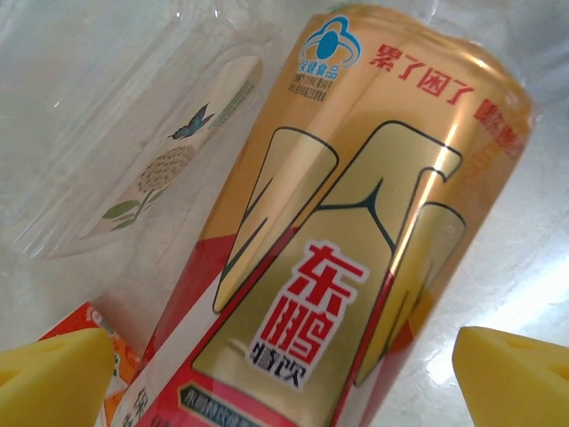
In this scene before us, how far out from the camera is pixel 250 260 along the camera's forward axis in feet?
0.251

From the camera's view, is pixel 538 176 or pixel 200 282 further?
pixel 538 176

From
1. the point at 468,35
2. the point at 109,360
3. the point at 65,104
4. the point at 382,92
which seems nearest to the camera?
the point at 382,92

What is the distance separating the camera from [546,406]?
0.206 ft

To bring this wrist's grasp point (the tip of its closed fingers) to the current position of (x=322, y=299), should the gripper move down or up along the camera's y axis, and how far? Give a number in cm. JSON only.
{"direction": "up", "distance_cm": 1.7}

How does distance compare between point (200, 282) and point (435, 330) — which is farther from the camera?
point (435, 330)

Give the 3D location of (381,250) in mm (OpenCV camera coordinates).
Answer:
(21, 7, 72)

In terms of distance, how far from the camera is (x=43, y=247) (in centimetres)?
16.4

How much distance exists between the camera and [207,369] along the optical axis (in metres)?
0.080

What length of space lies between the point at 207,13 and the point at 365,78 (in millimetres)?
95

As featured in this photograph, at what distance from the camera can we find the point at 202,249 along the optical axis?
0.086 m

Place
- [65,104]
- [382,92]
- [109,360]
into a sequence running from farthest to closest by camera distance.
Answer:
[65,104], [109,360], [382,92]

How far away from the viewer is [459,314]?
0.439ft

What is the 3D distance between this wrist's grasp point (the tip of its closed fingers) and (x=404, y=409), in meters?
0.085

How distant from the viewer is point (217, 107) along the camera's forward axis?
10.5 centimetres

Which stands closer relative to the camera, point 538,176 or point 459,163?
point 459,163

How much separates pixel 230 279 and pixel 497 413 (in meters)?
0.066

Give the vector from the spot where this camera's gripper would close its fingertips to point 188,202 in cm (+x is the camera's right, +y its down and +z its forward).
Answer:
(-3.9, -4.0, 5.5)

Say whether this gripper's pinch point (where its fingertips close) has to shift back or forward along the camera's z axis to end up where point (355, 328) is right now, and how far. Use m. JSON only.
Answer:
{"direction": "back", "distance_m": 0.019}

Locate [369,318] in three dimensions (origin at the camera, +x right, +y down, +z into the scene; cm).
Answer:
(1.9, 2.2, 7.3)

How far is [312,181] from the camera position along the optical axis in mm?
72

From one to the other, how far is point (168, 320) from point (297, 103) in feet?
0.201

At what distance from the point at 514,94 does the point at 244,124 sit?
9.4 centimetres

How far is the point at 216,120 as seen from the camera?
11.1cm

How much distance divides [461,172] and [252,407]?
0.224 ft

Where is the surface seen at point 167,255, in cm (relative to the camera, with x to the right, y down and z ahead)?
(-4.9, 1.8, 15.3)
